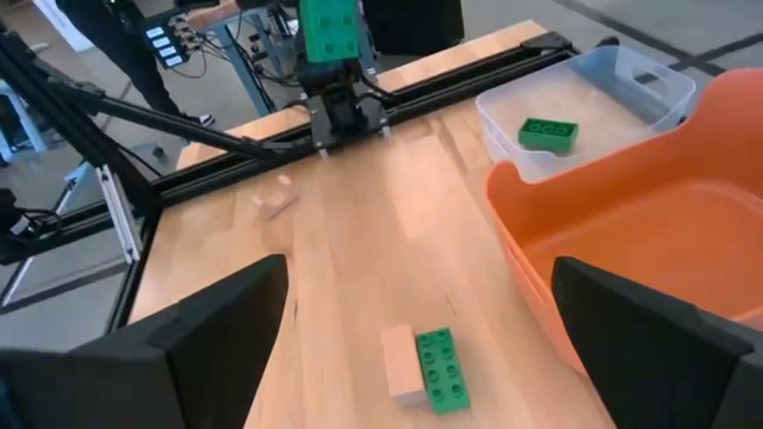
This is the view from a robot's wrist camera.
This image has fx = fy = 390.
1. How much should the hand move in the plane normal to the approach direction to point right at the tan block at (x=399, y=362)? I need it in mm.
Go 7 millimeters right and 183 millimeters down.
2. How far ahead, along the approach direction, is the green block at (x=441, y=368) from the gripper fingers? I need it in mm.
163 millimeters from the fingertips.
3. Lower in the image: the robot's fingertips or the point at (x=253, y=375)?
In the image, the point at (x=253, y=375) appears lower than the robot's fingertips.
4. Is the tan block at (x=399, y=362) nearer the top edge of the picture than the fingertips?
No.
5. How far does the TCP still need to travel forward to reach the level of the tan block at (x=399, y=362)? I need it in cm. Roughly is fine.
Still 17 centimeters.
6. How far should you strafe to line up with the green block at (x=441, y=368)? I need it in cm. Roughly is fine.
4 centimeters right.
